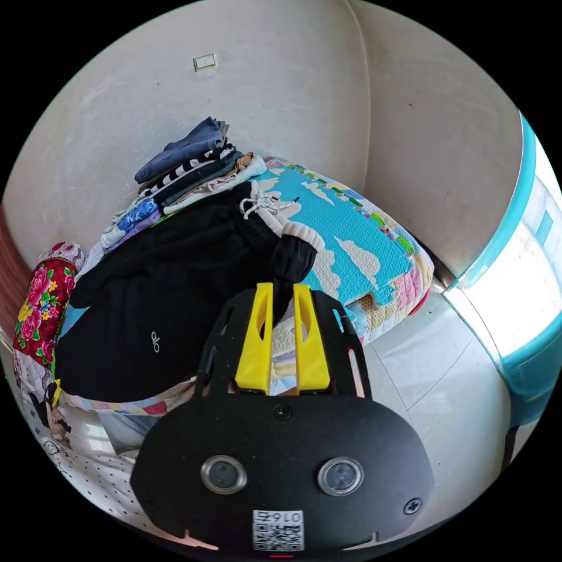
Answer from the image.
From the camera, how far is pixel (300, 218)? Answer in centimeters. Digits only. 41.7
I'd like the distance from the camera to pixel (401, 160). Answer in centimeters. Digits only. 96.0
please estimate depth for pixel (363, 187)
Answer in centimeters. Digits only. 157.2
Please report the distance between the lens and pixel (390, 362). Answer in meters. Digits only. 0.860
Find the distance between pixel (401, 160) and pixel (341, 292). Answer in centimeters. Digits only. 159.8
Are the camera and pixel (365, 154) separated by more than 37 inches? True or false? true
